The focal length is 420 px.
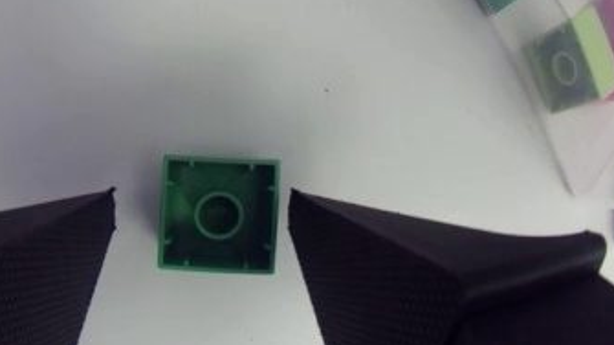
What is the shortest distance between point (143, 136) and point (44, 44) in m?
0.050

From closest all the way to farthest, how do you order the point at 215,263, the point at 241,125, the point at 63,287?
1. the point at 63,287
2. the point at 215,263
3. the point at 241,125

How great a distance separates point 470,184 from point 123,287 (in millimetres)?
126

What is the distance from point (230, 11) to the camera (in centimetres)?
13.3

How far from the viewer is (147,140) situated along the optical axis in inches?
5.00

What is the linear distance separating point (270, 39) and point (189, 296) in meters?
0.090

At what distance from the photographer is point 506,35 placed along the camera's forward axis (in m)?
0.153

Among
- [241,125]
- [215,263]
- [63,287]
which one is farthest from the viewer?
[241,125]

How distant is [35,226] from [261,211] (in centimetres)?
6.2

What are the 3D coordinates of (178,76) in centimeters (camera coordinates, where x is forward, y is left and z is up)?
(12.9, 4.2, 3.1)

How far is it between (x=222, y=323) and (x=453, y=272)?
9.3cm

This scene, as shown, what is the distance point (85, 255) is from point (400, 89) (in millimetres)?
114

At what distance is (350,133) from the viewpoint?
0.461ft

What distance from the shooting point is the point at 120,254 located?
125 millimetres

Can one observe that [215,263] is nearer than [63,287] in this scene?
No

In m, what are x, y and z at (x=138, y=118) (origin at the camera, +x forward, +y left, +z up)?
(0.127, 0.054, 0.017)

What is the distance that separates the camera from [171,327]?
12.8 centimetres

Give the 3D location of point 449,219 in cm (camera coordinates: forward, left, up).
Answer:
(14.8, -5.3, -1.9)

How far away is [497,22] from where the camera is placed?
0.498ft

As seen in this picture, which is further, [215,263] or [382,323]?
[215,263]

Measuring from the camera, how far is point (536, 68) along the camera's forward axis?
15.6 centimetres

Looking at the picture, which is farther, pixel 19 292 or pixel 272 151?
pixel 272 151

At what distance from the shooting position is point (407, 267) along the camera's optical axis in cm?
7.0
